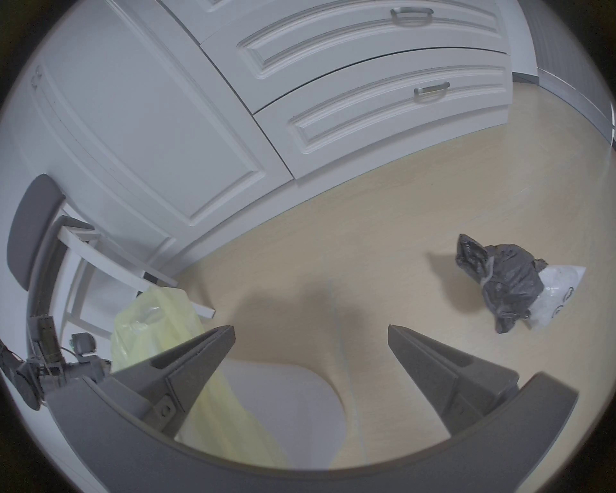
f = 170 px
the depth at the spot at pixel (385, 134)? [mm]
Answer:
328 millimetres or so.
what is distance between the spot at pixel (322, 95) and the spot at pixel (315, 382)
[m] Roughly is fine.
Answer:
Around 0.52 metres, point to point.
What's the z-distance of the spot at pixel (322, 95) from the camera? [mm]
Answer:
I'd estimate 257 millimetres.
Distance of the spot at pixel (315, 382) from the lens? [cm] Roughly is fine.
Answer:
Its depth is about 22 centimetres.
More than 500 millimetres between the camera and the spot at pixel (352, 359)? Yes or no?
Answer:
No.
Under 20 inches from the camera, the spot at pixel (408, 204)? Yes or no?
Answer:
Yes.
